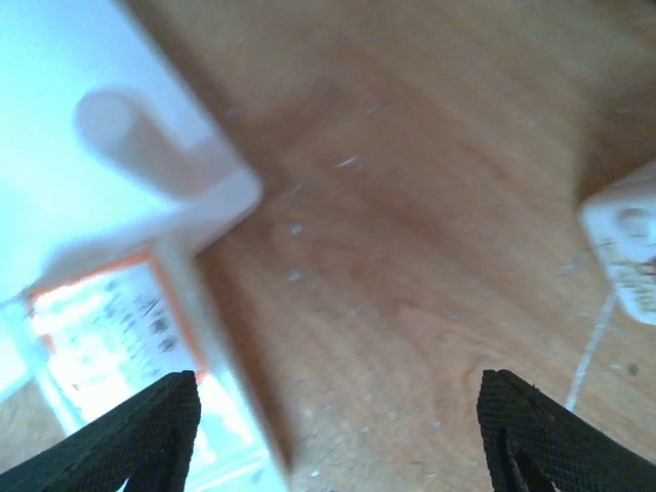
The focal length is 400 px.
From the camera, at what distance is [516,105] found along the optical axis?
164 mm

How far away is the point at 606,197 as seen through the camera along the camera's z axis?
15.6 centimetres

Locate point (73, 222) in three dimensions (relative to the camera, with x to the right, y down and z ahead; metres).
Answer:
(-0.081, -0.009, 0.123)

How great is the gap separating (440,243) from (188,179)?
0.312 ft

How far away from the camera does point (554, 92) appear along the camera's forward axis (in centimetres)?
16.7

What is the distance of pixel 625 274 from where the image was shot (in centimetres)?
15.6

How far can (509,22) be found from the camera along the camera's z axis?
0.17 m

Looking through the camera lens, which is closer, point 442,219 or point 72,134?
point 72,134

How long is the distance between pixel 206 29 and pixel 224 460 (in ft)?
0.49

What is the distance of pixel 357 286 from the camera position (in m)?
0.15

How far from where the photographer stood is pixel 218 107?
14.6 centimetres

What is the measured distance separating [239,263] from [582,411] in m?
0.15

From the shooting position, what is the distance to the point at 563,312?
0.16 meters

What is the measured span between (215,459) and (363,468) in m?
0.06

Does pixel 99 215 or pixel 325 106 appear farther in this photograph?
pixel 325 106

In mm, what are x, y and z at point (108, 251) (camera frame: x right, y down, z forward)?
(-71, 0, 124)

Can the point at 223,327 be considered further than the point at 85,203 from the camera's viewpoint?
Yes
